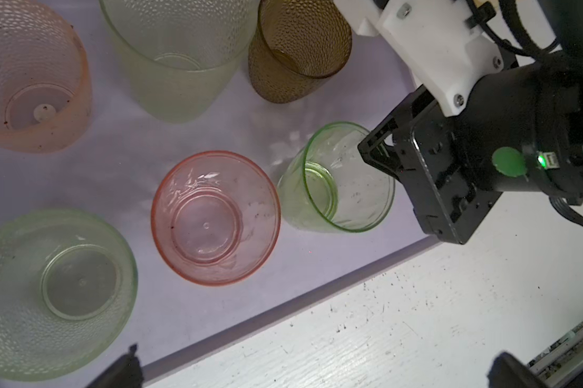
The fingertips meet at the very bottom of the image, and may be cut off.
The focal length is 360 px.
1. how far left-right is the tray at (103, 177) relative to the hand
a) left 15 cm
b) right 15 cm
a
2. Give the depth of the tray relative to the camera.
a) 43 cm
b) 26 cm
b
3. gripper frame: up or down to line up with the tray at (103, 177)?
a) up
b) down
b
